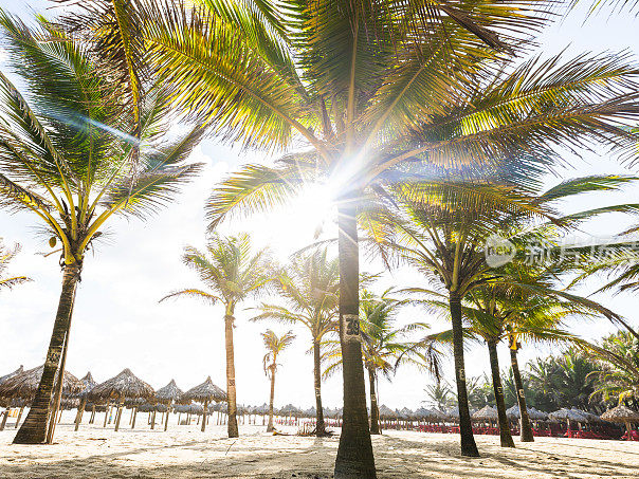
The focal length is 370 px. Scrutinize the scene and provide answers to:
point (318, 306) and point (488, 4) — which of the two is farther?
point (318, 306)

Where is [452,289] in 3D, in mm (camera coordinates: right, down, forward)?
(2970, 1138, 8528)

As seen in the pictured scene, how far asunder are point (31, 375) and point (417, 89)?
20.0 meters

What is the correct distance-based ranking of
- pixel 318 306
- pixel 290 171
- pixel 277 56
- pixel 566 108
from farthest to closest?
pixel 318 306, pixel 290 171, pixel 277 56, pixel 566 108

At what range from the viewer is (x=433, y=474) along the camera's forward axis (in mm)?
4823

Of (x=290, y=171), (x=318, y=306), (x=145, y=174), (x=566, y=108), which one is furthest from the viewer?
(x=318, y=306)

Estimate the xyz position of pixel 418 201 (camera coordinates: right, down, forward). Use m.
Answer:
(1.67, -0.64, 6.48)

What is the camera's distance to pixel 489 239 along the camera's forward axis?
8175 millimetres

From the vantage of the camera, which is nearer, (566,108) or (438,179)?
(566,108)

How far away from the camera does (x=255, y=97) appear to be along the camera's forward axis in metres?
4.64

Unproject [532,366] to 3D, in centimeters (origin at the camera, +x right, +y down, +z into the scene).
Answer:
(2284, 1377, 4101)

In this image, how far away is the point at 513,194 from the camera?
5417mm

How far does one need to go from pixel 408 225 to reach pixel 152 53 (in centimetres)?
626

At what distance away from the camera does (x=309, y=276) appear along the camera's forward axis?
14.2 meters

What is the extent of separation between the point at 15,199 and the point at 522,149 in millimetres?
8745

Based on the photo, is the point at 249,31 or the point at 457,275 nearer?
the point at 249,31

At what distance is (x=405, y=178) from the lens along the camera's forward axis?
18.9 ft

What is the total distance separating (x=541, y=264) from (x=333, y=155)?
23.2ft

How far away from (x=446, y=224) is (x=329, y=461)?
15.9 ft

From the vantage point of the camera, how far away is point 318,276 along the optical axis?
14746mm

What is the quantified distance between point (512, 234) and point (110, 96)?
8129 mm

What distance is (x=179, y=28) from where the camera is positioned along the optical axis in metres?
3.89

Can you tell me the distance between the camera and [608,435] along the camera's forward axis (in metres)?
25.9
